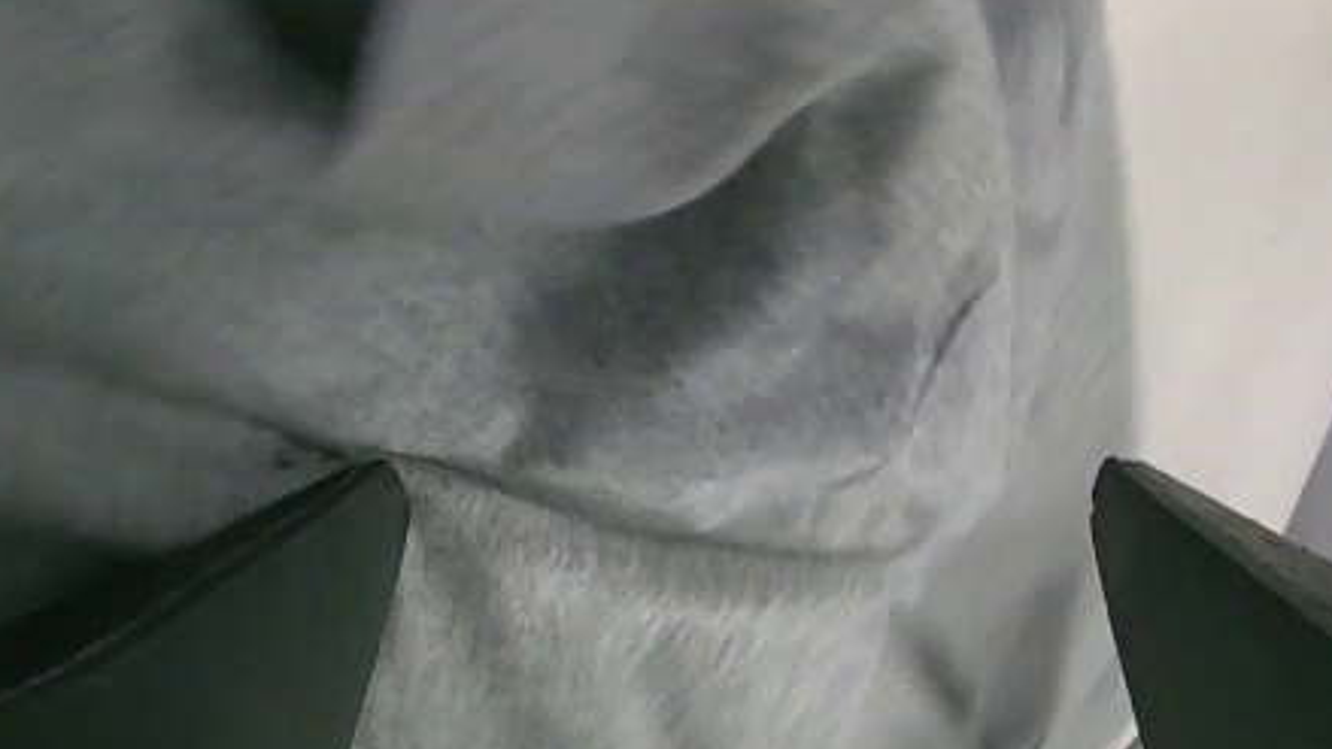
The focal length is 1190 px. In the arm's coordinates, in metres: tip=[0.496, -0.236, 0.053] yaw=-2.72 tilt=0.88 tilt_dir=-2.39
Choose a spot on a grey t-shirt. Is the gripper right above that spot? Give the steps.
Grey t-shirt: pixel (490, 43)
Where the gripper would land: (613, 411)
Error right in the image ≈ -0.005 m
Error up in the image ≈ 0.050 m
Image right, in the arm's axes = (cos(yaw), sin(yaw)) = (cos(-2.72), sin(-2.72)) = (-0.912, -0.409)
Image up, in the arm's axes = (-sin(yaw), cos(yaw)) = (0.409, -0.912)
Move = error right * image right + error up * image up = -0.005 * (-0.912, -0.409) + 0.050 * (0.409, -0.912) = (0.025, -0.044) m
New position = tip + move = (0.496, -0.236) + (0.025, -0.044) = (0.521, -0.280) m
Length of the move = sqrt(0.025^2 + (-0.044)^2) = 0.051 m
Lined up (within 0.02 m)? 0.051 >= 0.02, so no
